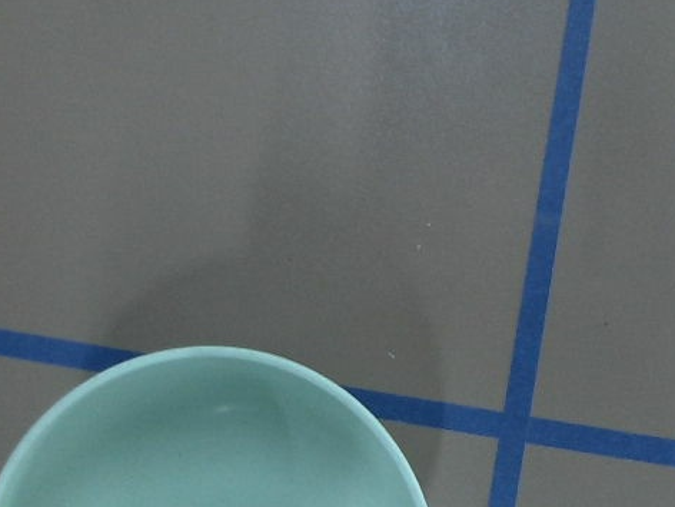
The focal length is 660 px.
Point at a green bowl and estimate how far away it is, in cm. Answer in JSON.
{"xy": [190, 461], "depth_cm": 23.8}
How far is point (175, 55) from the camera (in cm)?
25.6
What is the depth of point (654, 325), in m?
0.249
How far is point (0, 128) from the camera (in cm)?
25.4
